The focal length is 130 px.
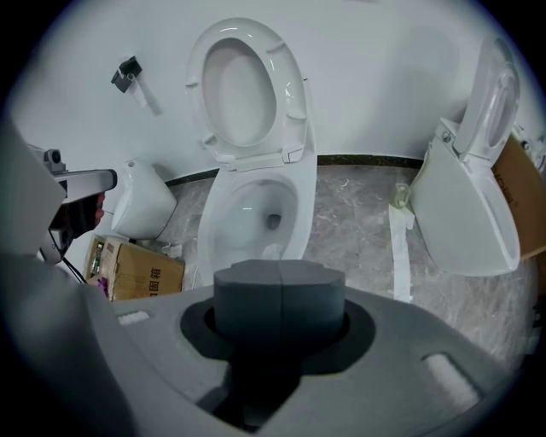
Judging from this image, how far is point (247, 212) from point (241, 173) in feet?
0.589

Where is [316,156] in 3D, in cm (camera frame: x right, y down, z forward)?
(13.4, -19.9, 40.1)

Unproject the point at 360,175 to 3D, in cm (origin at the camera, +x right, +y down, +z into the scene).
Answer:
(57.1, -27.4, 76.4)

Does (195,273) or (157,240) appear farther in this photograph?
(157,240)

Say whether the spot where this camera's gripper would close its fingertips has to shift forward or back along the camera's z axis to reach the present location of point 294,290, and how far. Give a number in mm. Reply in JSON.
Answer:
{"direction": "back", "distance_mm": 55}

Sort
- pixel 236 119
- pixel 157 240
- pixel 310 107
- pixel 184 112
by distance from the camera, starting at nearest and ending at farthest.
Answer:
pixel 310 107 → pixel 236 119 → pixel 184 112 → pixel 157 240

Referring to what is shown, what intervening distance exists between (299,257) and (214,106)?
497mm

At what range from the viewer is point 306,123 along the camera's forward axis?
0.297 metres

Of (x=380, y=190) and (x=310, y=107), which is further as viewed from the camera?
(x=380, y=190)

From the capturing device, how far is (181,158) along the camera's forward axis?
0.932 metres

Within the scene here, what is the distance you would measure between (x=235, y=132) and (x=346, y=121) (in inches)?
23.84

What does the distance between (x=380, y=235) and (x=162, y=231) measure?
1.716 m

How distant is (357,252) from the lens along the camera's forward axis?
0.577 metres

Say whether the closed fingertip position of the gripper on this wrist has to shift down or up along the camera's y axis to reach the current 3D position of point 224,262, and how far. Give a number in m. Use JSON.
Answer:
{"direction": "down", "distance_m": 0.094}

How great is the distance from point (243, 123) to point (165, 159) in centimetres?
111.6

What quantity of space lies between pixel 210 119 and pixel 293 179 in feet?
1.057

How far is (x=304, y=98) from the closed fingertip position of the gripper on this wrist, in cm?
38.4

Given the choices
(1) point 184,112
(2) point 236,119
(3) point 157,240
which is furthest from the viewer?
(3) point 157,240

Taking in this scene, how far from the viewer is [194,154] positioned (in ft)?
2.932

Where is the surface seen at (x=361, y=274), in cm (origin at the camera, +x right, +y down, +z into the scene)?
(41.2, 28.5, 52.7)

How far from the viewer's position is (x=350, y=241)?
1.996ft

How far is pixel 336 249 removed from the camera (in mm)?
610

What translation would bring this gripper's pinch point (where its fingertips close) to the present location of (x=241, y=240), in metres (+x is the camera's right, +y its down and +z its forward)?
(-0.132, 0.046, 0.400)

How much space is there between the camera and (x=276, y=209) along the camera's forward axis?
59.1 centimetres

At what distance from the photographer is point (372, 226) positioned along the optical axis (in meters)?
0.609

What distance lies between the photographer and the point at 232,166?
17.24 inches
